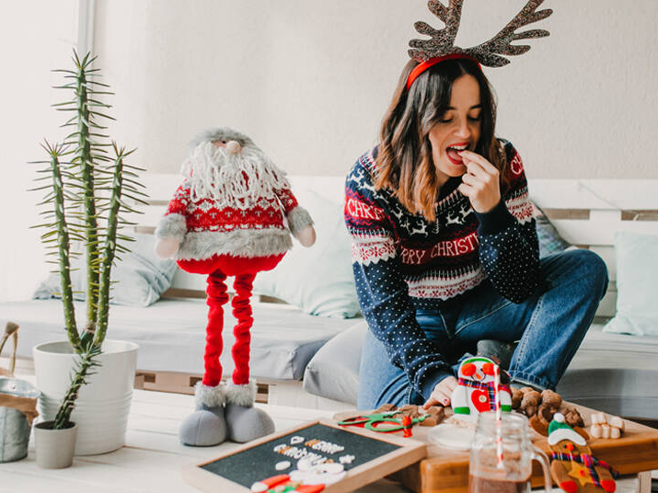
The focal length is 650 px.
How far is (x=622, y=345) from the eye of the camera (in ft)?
4.84

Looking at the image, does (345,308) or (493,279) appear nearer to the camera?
(493,279)

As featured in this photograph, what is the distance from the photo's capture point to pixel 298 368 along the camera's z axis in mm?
1484

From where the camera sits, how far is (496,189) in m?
1.09

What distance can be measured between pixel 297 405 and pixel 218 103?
1.36 metres

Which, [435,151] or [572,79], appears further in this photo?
[572,79]

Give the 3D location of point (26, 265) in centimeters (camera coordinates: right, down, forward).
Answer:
(-110, 7, 237)

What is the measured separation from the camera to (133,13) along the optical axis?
8.45 feet

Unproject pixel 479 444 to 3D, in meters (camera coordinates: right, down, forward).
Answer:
(0.15, 0.19, 0.63)

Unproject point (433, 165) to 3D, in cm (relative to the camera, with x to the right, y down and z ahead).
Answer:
(19, -15, 115)

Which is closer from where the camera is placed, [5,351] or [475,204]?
[475,204]

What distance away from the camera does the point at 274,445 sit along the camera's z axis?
29.6 inches

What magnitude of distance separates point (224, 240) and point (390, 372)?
1.47 ft

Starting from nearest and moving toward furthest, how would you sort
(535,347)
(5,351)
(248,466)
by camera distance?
1. (248,466)
2. (535,347)
3. (5,351)

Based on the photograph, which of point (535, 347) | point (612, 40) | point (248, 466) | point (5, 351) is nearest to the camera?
point (248, 466)

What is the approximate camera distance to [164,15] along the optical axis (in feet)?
8.32

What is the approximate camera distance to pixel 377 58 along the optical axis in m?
2.27

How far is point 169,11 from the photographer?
8.30 ft

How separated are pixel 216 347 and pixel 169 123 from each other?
5.92 ft

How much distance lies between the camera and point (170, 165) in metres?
2.54

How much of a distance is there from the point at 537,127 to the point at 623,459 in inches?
61.2

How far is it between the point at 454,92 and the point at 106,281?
631 millimetres

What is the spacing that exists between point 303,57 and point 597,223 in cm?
118
